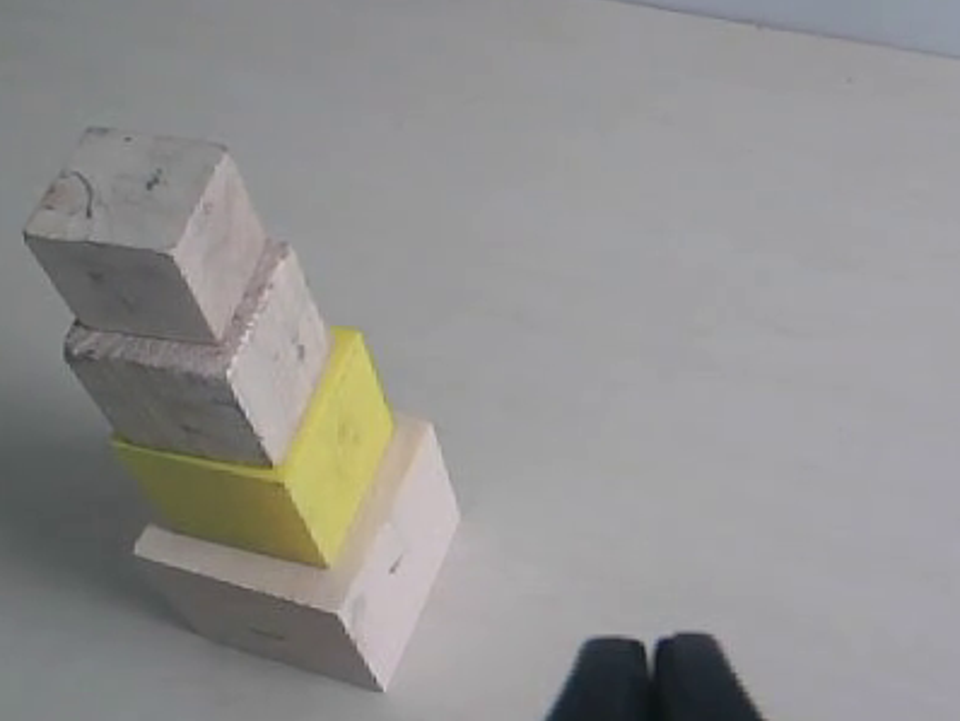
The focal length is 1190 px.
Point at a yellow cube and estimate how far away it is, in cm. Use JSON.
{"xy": [288, 512], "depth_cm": 37.8}
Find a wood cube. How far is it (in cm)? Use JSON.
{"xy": [143, 230], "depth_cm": 29.9}
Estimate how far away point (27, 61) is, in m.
0.688
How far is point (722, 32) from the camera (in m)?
0.682
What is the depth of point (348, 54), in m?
0.683
